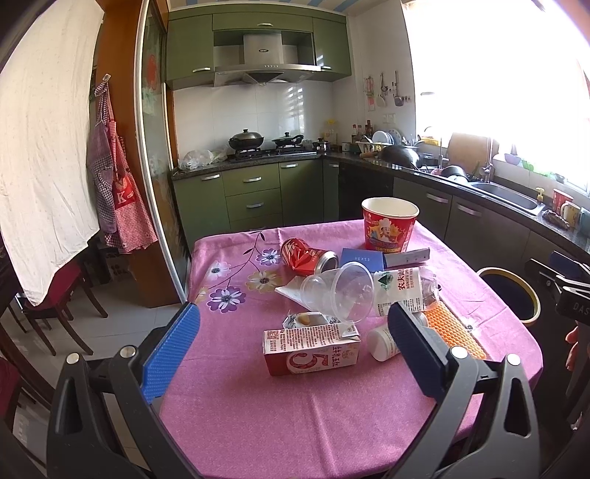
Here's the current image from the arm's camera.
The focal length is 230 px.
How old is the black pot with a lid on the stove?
I can't tell its age from the photo.

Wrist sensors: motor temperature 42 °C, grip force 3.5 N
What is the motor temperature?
The motor temperature is 42 °C.

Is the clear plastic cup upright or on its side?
On its side

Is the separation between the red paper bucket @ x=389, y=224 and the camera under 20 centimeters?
No.

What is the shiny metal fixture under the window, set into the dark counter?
A kitchen sink

